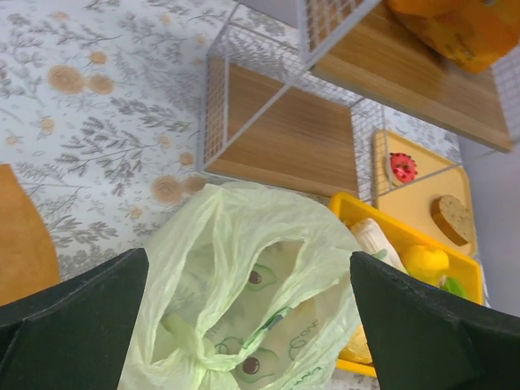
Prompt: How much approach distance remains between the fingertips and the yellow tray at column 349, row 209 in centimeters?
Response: 27.3

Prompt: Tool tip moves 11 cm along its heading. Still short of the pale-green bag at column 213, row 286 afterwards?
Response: No

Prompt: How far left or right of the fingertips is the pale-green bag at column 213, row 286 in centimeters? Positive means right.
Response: -3.2

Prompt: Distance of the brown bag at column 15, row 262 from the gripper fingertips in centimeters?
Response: 22.5

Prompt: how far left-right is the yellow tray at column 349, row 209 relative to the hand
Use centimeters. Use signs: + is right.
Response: 15.3

